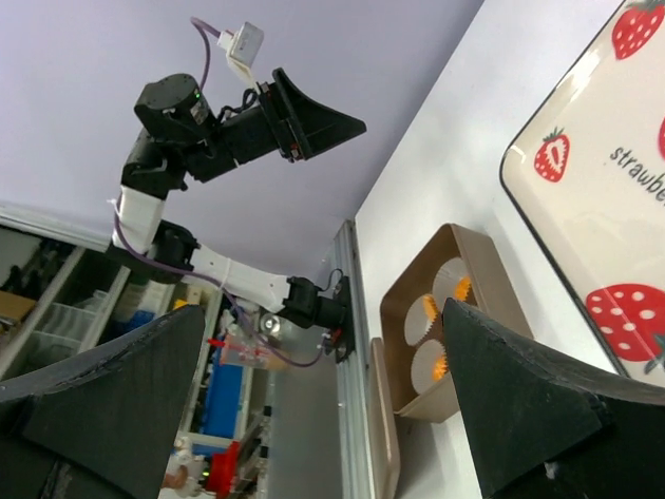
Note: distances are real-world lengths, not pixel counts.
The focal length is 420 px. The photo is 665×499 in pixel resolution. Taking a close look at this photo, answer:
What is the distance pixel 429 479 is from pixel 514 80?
52.8cm

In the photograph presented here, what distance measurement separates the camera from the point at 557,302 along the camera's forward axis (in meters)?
0.392

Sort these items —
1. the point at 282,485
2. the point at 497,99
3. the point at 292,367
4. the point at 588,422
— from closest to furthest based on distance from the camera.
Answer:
the point at 588,422
the point at 497,99
the point at 282,485
the point at 292,367

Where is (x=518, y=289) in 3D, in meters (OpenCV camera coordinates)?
(0.200, 0.043, 0.444)

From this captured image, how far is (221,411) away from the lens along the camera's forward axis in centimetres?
206.0

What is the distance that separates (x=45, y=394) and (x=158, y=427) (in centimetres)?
4.6

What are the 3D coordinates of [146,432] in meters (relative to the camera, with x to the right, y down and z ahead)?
(-0.047, 0.046, 0.103)

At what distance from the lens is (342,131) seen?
48.0cm

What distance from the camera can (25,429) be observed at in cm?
6.4

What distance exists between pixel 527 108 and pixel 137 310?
94.94 inches

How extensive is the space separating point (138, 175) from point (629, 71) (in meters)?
0.541

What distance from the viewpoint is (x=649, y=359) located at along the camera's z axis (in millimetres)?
296

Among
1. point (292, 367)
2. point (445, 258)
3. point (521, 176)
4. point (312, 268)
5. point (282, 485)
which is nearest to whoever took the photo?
point (521, 176)

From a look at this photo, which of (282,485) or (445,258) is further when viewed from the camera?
(282,485)

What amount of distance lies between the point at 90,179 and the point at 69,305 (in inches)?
63.89

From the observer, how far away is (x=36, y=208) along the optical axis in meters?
1.013

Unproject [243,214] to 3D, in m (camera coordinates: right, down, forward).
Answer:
(-0.228, -0.089, 1.070)

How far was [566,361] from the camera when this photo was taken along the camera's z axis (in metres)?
0.087

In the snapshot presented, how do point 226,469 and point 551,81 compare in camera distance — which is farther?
point 226,469

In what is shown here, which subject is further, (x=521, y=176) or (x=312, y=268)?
(x=312, y=268)

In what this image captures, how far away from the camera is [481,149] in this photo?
23.50 inches

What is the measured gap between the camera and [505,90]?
0.586m

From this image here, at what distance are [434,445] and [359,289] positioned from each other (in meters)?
0.405
